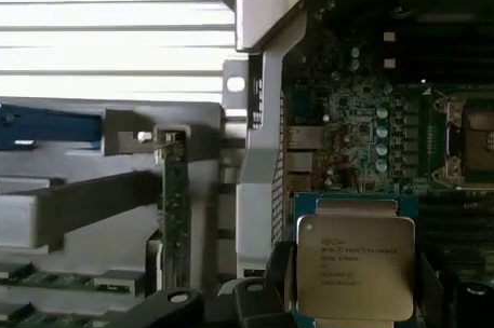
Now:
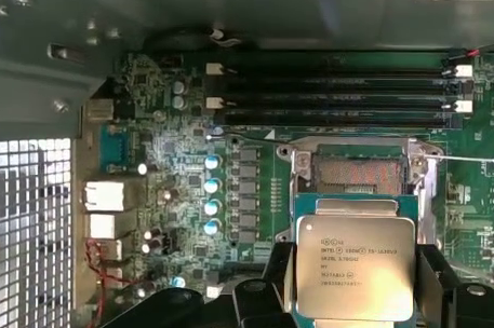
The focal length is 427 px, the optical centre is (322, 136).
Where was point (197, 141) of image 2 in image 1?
[366, 97]
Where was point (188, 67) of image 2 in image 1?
[359, 37]
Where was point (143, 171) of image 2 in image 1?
[327, 119]
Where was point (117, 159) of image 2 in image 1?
[302, 110]
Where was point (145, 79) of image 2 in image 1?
[322, 47]
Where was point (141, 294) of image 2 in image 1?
hidden
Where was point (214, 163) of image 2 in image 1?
[385, 113]
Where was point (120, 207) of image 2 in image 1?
[316, 147]
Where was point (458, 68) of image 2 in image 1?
out of view
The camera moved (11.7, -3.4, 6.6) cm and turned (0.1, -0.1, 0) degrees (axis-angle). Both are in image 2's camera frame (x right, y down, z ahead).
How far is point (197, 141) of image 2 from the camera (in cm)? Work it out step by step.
Match in image 1: (366, 97)
Lens distortion: small
With the camera's turn undone = (366, 97) rotated by (-0.1, 0.1, 0) degrees = (367, 98)
Disparity in x = 367 - 197 = 170 px
Pixels from centre = 367 - 322 = 45 px
Depth = (focal length * move right - pixels from centre * move ahead) / disparity = (427 * 11.7 - 45 * 6.6) / 170 = (4995.9 - 297) / 170 = 4698.9 / 170 = 27.6 cm
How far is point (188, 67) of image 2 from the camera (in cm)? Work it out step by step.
Match in image 1: (359, 37)
Lens distortion: small
With the camera's turn undone = (359, 37) rotated by (-0.1, 0.1, 0) degrees = (360, 38)
Disparity in x = 360 - 188 = 172 px
Pixels from centre = 360 - 322 = 38 px
Depth = (focal length * move right - pixels from centre * move ahead) / disparity = (427 * 11.7 - 38 * 6.6) / 172 = (4995.9 - 250.8) / 172 = 4745.1 / 172 = 27.6 cm
